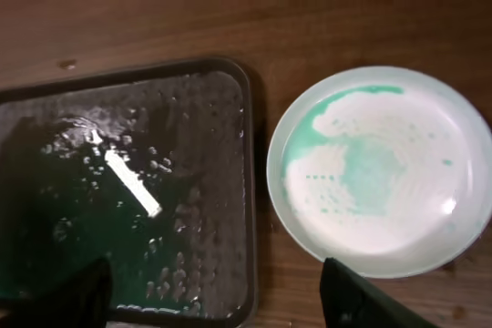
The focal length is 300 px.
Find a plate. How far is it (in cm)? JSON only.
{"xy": [383, 173], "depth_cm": 27.5}
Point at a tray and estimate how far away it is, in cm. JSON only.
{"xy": [109, 190], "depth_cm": 36.1}
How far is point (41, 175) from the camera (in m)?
0.395
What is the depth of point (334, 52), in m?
0.308
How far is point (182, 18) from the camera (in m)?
0.365
